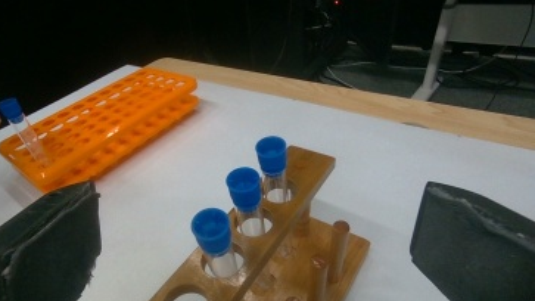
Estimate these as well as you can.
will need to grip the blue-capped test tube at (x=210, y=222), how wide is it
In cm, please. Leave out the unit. 1.3
